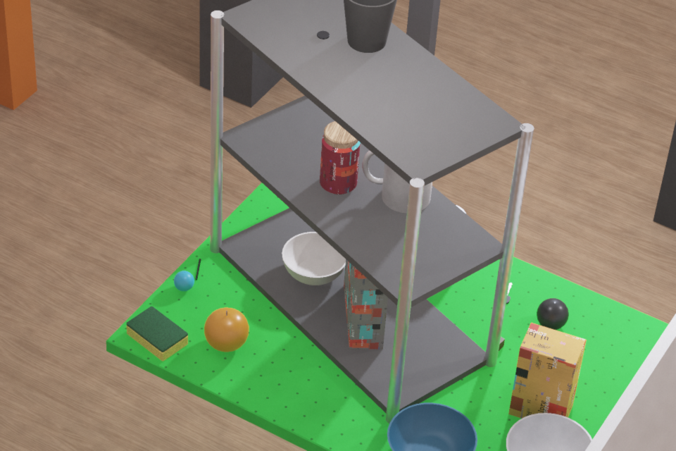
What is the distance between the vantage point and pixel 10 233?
14.202 feet

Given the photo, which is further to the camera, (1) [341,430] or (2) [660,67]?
(2) [660,67]

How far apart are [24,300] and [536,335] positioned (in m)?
1.57

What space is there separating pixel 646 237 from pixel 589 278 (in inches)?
8.39

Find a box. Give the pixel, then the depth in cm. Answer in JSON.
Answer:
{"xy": [546, 373], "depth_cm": 299.0}

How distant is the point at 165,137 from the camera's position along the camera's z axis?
4614mm

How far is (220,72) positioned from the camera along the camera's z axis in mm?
3057

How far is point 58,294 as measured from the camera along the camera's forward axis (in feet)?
13.74

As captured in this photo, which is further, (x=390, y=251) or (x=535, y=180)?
(x=535, y=180)

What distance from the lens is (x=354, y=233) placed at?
3.00 meters

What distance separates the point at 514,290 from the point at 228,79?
159.2cm

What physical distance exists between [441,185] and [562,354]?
62.86 inches

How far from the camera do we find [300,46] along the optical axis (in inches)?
115.63

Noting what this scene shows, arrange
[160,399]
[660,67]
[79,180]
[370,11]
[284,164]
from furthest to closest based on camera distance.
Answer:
[660,67]
[79,180]
[160,399]
[284,164]
[370,11]

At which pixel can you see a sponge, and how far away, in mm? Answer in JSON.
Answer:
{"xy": [157, 333], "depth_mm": 3144}

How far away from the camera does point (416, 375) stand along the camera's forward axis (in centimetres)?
312.1

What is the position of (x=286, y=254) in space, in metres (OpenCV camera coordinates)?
(-0.091, 0.052, 3.281)

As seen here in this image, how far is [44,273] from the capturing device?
423.6 centimetres

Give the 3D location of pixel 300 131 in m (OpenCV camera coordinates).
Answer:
(-0.065, -0.163, 3.181)
